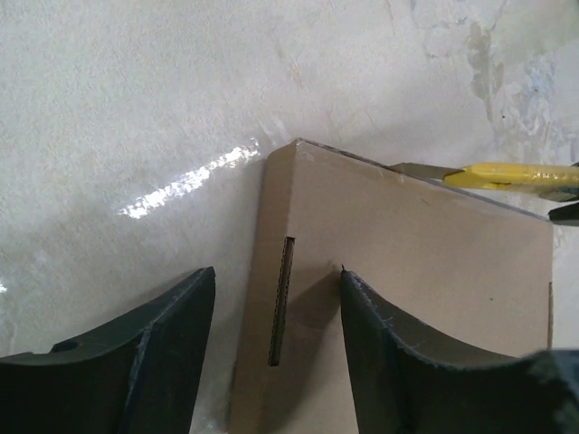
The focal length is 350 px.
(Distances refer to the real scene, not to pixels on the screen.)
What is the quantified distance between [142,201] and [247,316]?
0.07 m

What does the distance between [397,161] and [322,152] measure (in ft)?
0.27

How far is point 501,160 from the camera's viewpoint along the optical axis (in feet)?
0.88

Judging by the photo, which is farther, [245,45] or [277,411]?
[245,45]

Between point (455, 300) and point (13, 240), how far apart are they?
19.9 cm

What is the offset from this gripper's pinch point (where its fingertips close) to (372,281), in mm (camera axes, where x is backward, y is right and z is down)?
(-13, 43, 4)

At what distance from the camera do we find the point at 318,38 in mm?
193

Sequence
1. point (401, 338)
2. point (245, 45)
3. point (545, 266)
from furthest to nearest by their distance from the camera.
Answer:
1. point (545, 266)
2. point (245, 45)
3. point (401, 338)

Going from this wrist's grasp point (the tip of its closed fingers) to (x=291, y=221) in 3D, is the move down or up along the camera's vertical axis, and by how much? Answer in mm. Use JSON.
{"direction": "up", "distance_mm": 24}

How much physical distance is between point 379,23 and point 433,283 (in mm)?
159

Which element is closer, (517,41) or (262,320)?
(262,320)

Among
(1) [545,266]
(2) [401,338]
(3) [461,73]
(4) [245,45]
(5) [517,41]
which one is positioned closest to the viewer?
(2) [401,338]

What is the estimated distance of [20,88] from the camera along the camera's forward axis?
12.8 centimetres

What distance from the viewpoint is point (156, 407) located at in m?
0.09

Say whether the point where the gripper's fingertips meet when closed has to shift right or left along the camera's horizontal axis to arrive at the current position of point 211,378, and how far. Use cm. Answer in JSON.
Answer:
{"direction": "left", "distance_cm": 2.9}

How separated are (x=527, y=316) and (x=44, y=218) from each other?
0.858ft

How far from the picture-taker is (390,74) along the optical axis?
0.711 ft

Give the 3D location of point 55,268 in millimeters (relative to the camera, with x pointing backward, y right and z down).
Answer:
(-130, -90, 18)

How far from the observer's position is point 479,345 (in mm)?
197

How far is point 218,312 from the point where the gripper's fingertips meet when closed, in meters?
0.03

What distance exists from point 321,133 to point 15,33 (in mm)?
134

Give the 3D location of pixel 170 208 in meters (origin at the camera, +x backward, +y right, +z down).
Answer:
(-0.151, -0.054, -0.005)

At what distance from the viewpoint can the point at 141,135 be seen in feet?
0.48

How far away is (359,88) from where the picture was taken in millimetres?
204

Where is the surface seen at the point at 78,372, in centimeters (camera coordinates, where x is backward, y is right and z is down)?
(-5.3, -3.3, 2.3)

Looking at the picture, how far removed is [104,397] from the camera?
0.199 ft

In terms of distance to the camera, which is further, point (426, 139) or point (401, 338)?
point (426, 139)
